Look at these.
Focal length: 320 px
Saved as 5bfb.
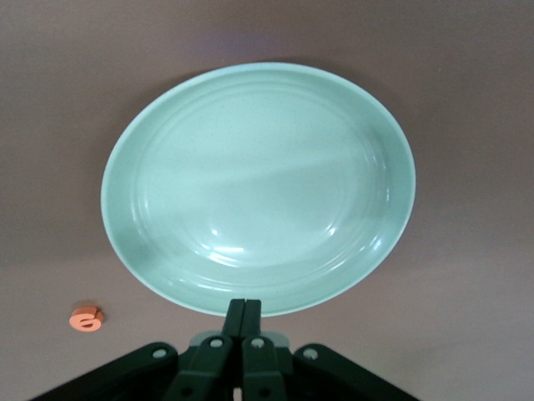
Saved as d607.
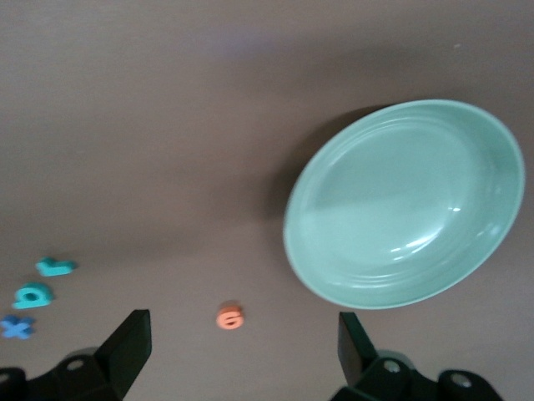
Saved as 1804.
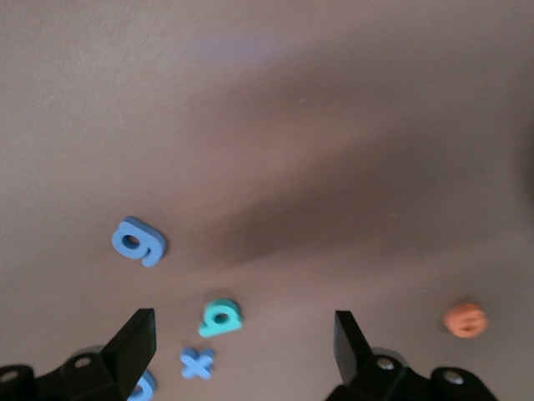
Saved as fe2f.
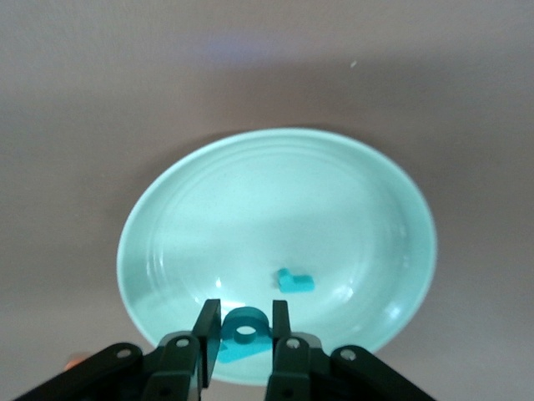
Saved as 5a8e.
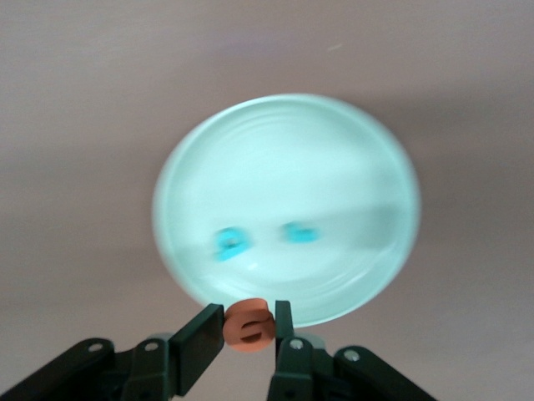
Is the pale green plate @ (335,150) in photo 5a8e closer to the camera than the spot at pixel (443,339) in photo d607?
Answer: Yes
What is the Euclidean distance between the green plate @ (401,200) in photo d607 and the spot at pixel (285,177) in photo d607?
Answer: About 0.105 m
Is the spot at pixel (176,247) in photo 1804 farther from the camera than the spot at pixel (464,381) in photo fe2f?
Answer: No
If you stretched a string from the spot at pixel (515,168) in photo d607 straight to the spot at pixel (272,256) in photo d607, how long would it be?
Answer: About 0.213 m
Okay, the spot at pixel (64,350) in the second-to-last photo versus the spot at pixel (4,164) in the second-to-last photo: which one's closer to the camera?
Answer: The spot at pixel (4,164) in the second-to-last photo
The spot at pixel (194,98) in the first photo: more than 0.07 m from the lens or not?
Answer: Yes
